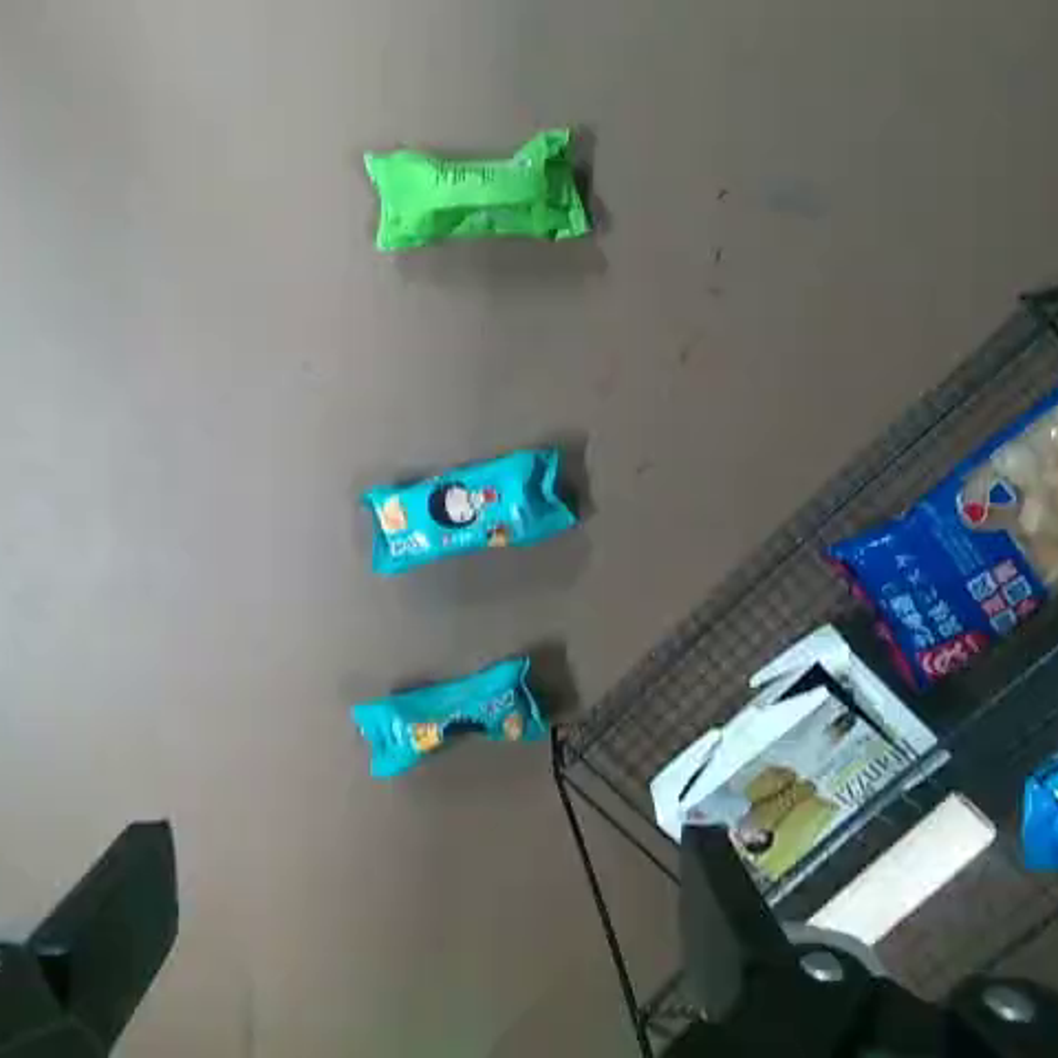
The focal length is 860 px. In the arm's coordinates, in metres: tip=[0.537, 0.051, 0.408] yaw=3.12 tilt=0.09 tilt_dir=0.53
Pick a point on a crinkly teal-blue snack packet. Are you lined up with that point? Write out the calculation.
Crinkly teal-blue snack packet: at (501, 501)
Going straight down, the gripper lands at: (517, 524)
Error right in the picture ≈ -0.009 m
Error up in the picture ≈ 0.014 m
Picture right, in the arm's axes = (cos(yaw), sin(yaw)) = (cos(3.12), sin(3.12)) = (-1.000, 0.022)
Picture up, in the arm's axes = (-sin(yaw), cos(yaw)) = (-0.022, -1.000)
Move = error right · picture right + error up · picture up = -0.009 · (-1.000, 0.022) + 0.014 · (-0.022, -1.000) = (0.009, -0.014) m
Target = tip + move = (0.537, 0.051) + (0.009, -0.014) = (0.546, 0.037) m
Length of the move = √(0.009² + (-0.014)²) = 0.017 m
Lined up (within 0.02 m)? 0.017 < 0.02, so yes
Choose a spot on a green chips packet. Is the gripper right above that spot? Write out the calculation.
Green chips packet: at (437, 199)
Going straight down, the gripper lands at: (517, 524)
Error right in the picture ≈ -0.044 m
Error up in the picture ≈ 0.185 m
Picture right, in the arm's axes = (cos(yaw), sin(yaw)) = (cos(3.12), sin(3.12)) = (-1.000, 0.022)
Picture up, in the arm's axes = (-sin(yaw), cos(yaw)) = (-0.022, -1.000)
Move = error right · picture right + error up · picture up = -0.044 · (-1.000, 0.022) + 0.185 · (-0.022, -1.000) = (0.040, -0.186) m
Target = tip + move = (0.537, 0.051) + (0.040, -0.186) = (0.577, -0.135) m
Length of the move = √(0.040² + (-0.186)²) = 0.190 m
Lined up (within 0.02 m)? 0.190 ≥ 0.02, so no
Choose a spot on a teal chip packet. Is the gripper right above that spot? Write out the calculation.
Teal chip packet: at (406, 726)
Going straight down, the gripper lands at: (517, 524)
Error right in the picture ≈ -0.068 m
Error up in the picture ≈ -0.127 m
Picture right, in the arm's axes = (cos(yaw), sin(yaw)) = (cos(3.12), sin(3.12)) = (-1.000, 0.022)
Picture up, in the arm's axes = (-sin(yaw), cos(yaw)) = (-0.022, -1.000)
Move = error right · picture right + error up · picture up = -0.068 · (-1.000, 0.022) + (-0.127) · (-0.022, -1.000) = (0.071, 0.126) m
Target = tip + move = (0.537, 0.051) + (0.071, 0.126) = (0.608, 0.177) m
Length of the move = √(0.071² + 0.126²) = 0.145 m
Lined up (within 0.02 m)? 0.145 ≥ 0.02, so no
